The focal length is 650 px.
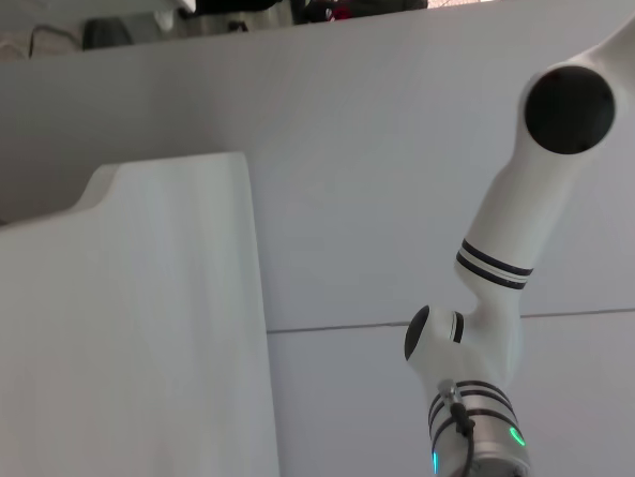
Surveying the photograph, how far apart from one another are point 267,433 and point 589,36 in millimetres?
605

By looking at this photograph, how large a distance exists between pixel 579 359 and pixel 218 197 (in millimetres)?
501

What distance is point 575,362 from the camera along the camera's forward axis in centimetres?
81.6

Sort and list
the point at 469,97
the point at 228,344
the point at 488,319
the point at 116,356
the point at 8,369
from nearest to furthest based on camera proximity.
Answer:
the point at 8,369, the point at 116,356, the point at 488,319, the point at 228,344, the point at 469,97

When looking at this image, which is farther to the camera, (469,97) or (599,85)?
(469,97)

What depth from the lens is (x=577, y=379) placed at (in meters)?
0.819

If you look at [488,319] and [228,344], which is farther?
[228,344]

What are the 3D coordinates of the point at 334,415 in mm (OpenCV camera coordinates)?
(23, 233, 858)

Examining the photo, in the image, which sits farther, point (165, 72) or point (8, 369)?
point (165, 72)

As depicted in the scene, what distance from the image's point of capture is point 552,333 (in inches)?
32.01

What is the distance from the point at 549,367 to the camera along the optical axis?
0.820m

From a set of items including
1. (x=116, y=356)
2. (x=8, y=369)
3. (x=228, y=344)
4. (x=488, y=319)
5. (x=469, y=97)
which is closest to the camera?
(x=8, y=369)

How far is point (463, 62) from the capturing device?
2.512 feet

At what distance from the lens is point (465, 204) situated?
0.796m

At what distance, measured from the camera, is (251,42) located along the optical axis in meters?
0.774

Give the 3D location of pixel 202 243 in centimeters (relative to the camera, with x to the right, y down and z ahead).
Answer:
(-10.0, 0.5, 57.2)

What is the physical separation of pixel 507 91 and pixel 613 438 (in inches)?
18.05

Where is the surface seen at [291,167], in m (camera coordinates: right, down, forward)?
(-0.032, -0.087, 0.801)

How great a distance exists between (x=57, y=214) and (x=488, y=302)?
1.007ft

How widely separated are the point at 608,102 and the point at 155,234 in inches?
12.62

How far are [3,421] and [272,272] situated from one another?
55.5 centimetres

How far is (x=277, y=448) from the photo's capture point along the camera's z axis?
2.866ft

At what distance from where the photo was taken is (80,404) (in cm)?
34.6
